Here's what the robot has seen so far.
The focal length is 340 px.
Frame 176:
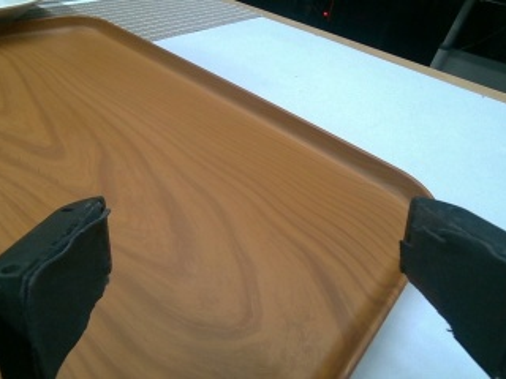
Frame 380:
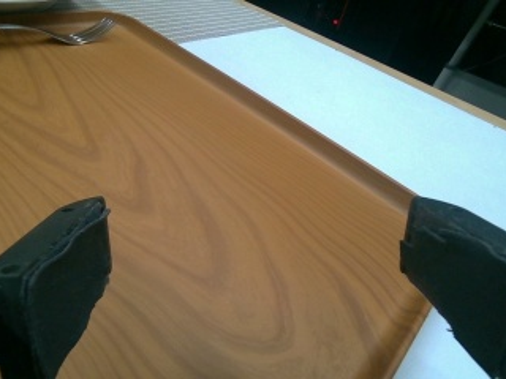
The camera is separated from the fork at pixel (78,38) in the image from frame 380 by 30.0 cm.
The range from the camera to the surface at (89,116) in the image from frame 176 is 22.4 cm.
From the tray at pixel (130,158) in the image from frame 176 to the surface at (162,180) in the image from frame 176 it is 2.7 cm.
